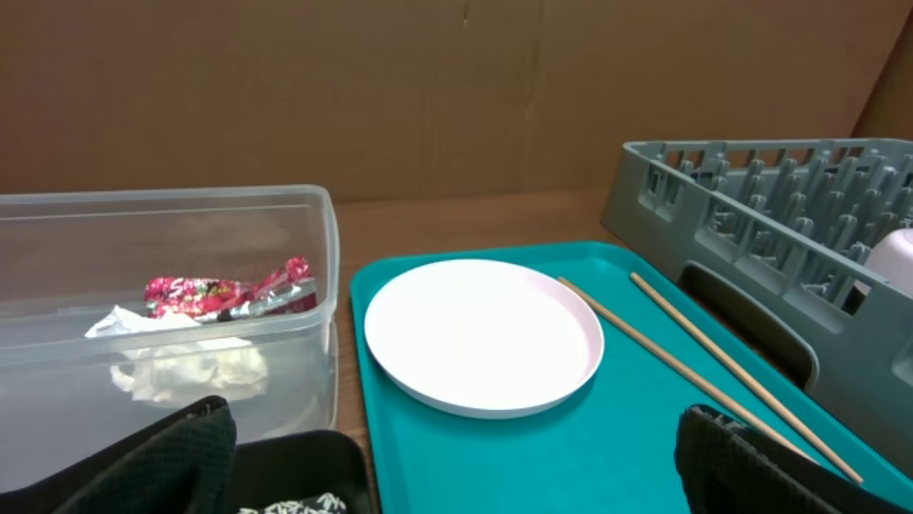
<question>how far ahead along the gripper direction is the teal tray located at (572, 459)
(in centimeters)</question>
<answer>About 13.2 centimeters</answer>
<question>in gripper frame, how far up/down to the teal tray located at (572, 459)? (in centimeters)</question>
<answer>16.6 centimeters down</answer>
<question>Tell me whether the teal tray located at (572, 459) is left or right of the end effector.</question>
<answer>Right</answer>
